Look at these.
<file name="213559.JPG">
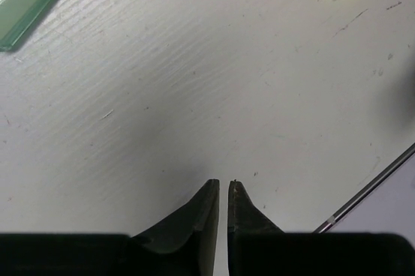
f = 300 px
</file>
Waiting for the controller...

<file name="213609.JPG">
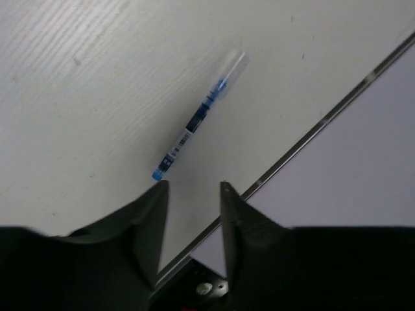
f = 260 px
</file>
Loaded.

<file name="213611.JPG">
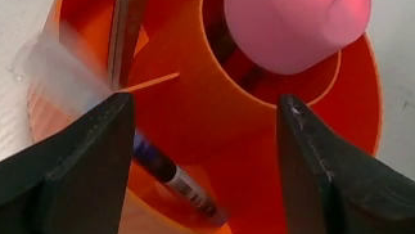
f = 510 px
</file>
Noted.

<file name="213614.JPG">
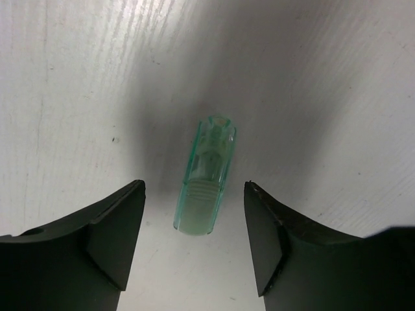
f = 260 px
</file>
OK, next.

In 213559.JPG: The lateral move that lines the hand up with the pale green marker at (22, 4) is 9.6 cm left.
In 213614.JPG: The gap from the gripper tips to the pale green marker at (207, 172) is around 1.3 cm.
